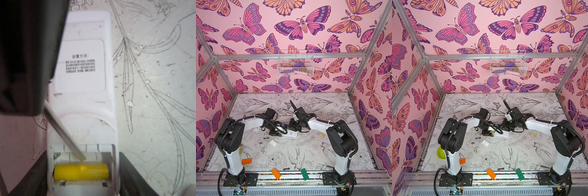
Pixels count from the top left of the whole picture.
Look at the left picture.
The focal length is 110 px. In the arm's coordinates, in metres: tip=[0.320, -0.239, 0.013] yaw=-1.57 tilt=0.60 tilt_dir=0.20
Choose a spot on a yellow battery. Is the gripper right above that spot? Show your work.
Yellow battery: pixel (80, 171)
Spot straight below the gripper: (81, 159)
Offset right in the image: about 0.000 m
Offset up in the image: about -0.005 m
Image right, in the arm's axes = (cos(yaw), sin(yaw)) = (cos(-1.57), sin(-1.57)) = (0.001, -1.000)
Image up, in the arm's axes = (-sin(yaw), cos(yaw)) = (1.000, 0.001)
Move = offset right * image right + offset up * image up = 0.000 * (0.001, -1.000) + (-0.005) * (1.000, 0.001) = (-0.005, 0.000) m
Target = tip + move = (0.320, -0.239) + (-0.005, 0.000) = (0.315, -0.239) m
Distance to move = sqrt((-0.005)^2 + 0.000^2) = 0.005 m
Lined up (within 0.02 m)? 0.005 < 0.02, so yes
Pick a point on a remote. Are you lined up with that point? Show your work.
Remote: pixel (85, 67)
Spot straight below the gripper: (81, 159)
Offset right in the image: about 0.004 m
Offset up in the image: about 0.070 m
Image right, in the arm's axes = (cos(yaw), sin(yaw)) = (cos(-1.57), sin(-1.57)) = (0.001, -1.000)
Image up, in the arm's axes = (-sin(yaw), cos(yaw)) = (1.000, 0.001)
Move = offset right * image right + offset up * image up = 0.004 * (0.001, -1.000) + 0.070 * (1.000, 0.001) = (0.070, -0.004) m
Target = tip + move = (0.320, -0.239) + (0.070, -0.004) = (0.390, -0.243) m
Distance to move = sqrt(0.070^2 + (-0.004)^2) = 0.070 m
Lined up (within 0.02 m)? 0.070 >= 0.02, so no
